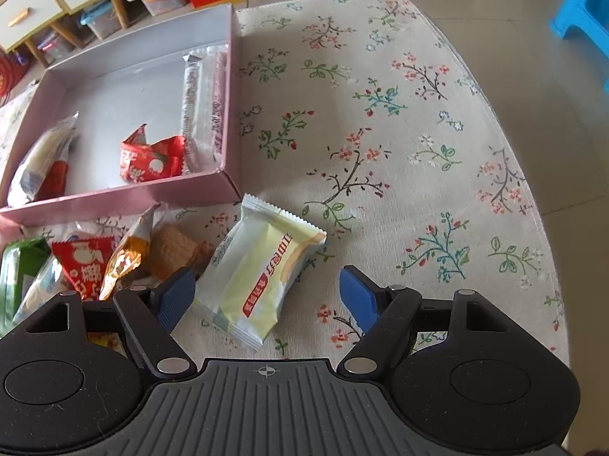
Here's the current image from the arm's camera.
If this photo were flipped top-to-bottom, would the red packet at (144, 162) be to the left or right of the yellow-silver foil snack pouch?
left
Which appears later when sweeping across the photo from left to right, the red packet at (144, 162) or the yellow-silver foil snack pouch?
the yellow-silver foil snack pouch
